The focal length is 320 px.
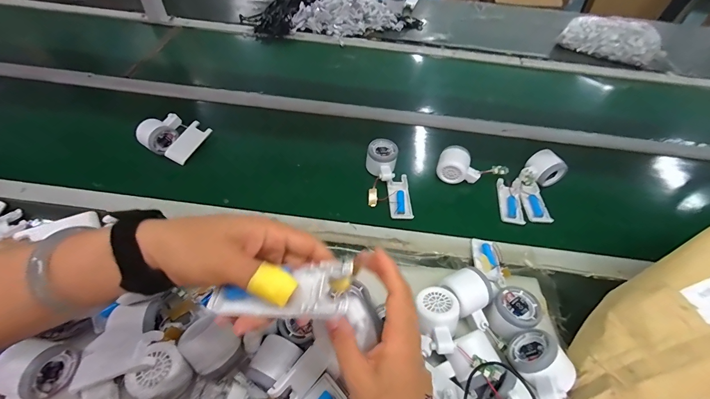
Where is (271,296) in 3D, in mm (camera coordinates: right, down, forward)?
(-56, 66, 217)

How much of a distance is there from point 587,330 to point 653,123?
3.442 ft

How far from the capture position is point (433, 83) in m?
0.832

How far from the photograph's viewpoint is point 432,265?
517mm

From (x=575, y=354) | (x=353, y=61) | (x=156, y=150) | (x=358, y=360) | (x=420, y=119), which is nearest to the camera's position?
(x=358, y=360)

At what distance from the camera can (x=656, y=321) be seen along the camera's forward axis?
1.225ft

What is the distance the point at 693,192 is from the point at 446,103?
900 mm

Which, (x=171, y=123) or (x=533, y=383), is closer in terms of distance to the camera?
(x=533, y=383)

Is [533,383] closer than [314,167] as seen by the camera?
Yes

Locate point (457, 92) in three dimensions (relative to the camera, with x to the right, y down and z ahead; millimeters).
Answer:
(268, -279, 836)

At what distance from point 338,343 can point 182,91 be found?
0.751m

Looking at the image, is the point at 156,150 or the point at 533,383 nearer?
the point at 533,383

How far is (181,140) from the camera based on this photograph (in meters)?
0.643

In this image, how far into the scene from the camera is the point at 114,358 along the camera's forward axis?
0.357 metres

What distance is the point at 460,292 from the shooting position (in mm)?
449

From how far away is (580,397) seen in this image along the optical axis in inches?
14.52

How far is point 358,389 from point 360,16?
1058 mm

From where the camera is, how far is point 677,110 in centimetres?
104.3

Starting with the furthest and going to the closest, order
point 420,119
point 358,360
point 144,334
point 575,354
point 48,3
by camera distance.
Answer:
1. point 48,3
2. point 420,119
3. point 575,354
4. point 144,334
5. point 358,360

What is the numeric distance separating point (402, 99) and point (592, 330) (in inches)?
24.85

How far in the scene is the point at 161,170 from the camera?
0.925m

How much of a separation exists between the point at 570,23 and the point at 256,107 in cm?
104.7

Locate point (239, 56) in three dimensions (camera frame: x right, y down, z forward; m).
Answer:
(-0.346, -0.428, 0.960)
